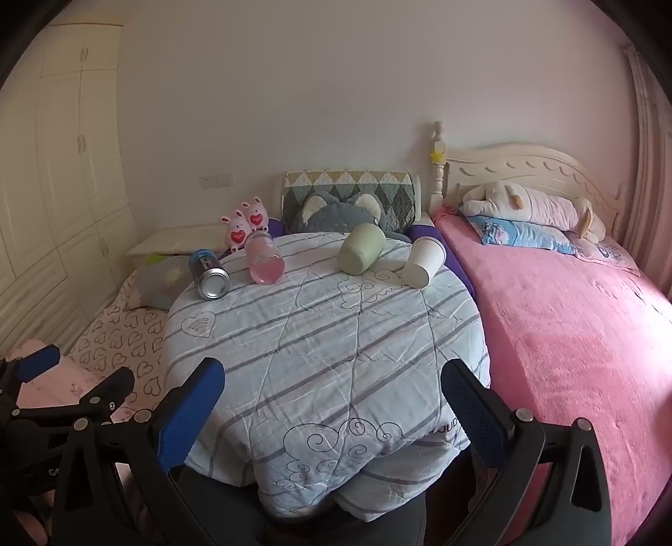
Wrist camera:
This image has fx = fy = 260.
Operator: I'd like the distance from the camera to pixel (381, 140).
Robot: 123.6 centimetres.
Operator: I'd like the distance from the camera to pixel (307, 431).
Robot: 24.7 centimetres.
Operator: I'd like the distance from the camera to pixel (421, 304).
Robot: 41.9 centimetres.
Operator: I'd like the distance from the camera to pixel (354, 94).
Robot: 111.0 centimetres.
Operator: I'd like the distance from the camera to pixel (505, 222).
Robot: 104.0 centimetres.
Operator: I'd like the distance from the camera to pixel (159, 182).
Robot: 150.7 centimetres.
